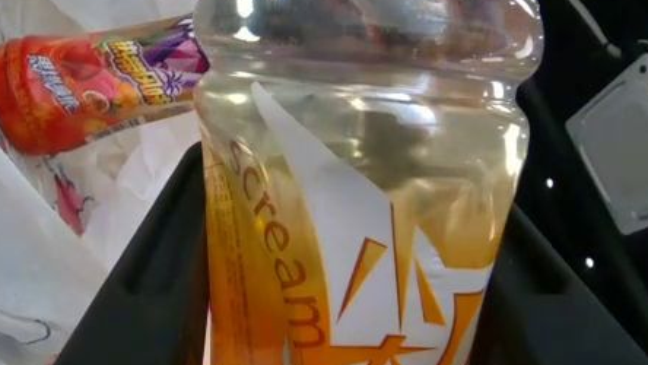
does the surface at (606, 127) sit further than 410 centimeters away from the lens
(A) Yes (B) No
(B)

